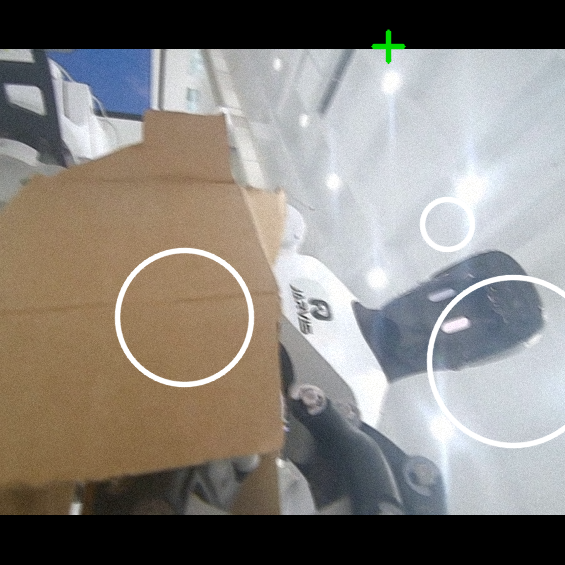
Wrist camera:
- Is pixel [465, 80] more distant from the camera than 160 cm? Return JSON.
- {"answer": true}
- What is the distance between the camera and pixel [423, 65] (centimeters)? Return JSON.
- {"answer_cm": 421}
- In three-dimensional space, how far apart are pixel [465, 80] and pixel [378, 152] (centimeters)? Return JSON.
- {"answer_cm": 131}
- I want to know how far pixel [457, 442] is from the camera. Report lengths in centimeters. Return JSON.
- {"answer_cm": 372}
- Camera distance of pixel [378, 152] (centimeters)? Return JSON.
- {"answer_cm": 479}
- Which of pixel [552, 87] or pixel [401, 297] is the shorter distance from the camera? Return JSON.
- {"answer": "pixel [401, 297]"}
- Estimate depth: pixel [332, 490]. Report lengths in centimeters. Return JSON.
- {"answer_cm": 7}
